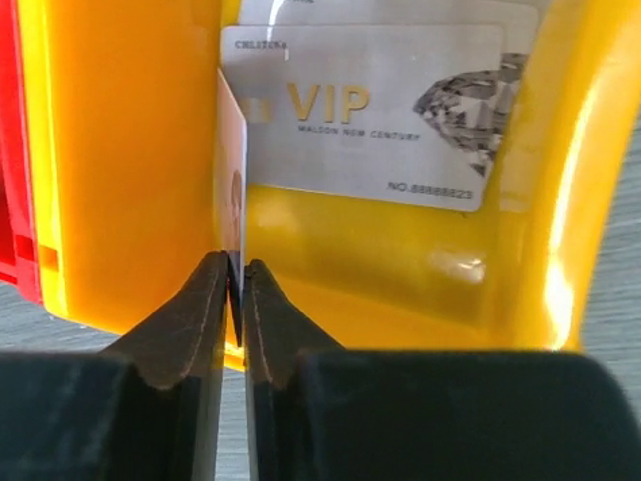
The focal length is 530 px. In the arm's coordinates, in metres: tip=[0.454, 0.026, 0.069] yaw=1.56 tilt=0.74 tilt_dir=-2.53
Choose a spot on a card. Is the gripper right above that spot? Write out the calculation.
Card: at (370, 112)
Going straight down, the gripper lands at: (290, 224)
Gap right in the picture: about 0.026 m
Gap up in the picture: about 0.041 m
Picture right, in the arm's axes = (cos(yaw), sin(yaw)) = (cos(1.56), sin(1.56)) = (0.011, 1.000)
Picture up, in the arm's axes = (-sin(yaw), cos(yaw)) = (-1.000, 0.011)
Move = gap right * picture right + gap up * picture up = 0.026 * (0.011, 1.000) + 0.041 * (-1.000, 0.011) = (-0.041, 0.026) m
Target = tip + move = (0.454, 0.026) + (-0.041, 0.026) = (0.413, 0.052) m
Distance to move = sqrt((-0.041)^2 + 0.026^2) = 0.049 m
Lined up (within 0.02 m)? 0.049 >= 0.02, so no
